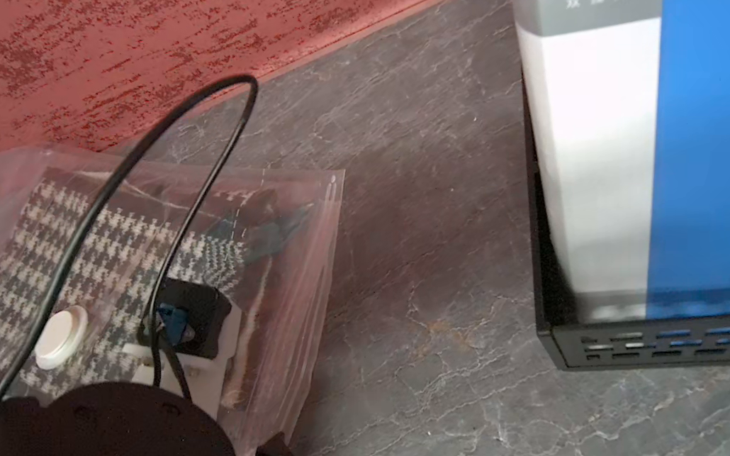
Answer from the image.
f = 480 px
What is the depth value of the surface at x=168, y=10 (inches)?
19.6 inches
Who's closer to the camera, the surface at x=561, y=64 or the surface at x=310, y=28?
the surface at x=561, y=64
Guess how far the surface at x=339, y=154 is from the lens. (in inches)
17.6 inches
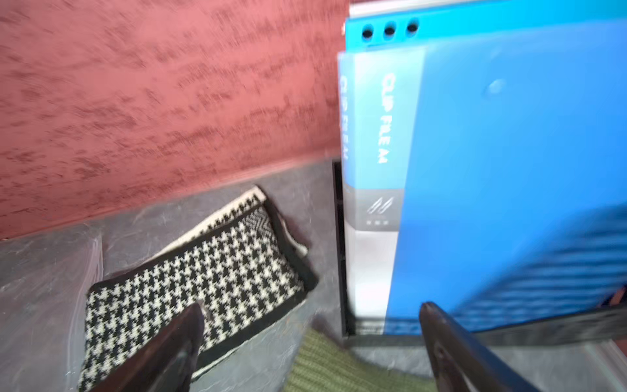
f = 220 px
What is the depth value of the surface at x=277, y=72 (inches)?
15.2 inches
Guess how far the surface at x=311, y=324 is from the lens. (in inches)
13.1 inches
